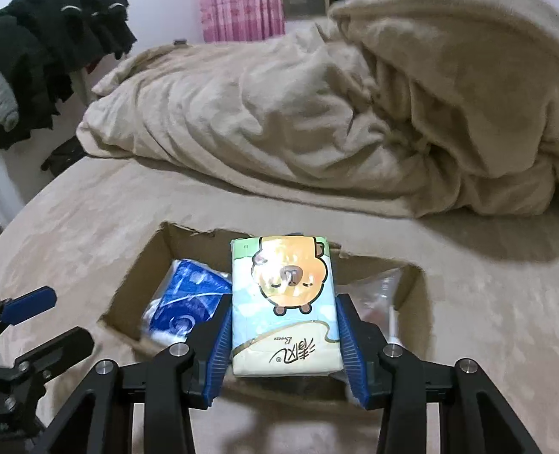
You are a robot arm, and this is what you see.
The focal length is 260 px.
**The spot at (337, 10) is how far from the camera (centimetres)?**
Approx. 33.7cm.

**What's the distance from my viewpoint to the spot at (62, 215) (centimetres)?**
Approx. 39.6cm.

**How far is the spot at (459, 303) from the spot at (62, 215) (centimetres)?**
Approx. 66.4cm.

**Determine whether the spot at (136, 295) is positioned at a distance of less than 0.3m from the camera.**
Yes.

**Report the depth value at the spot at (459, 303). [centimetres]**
Approx. 23.1cm.

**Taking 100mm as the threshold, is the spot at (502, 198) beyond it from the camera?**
Yes.

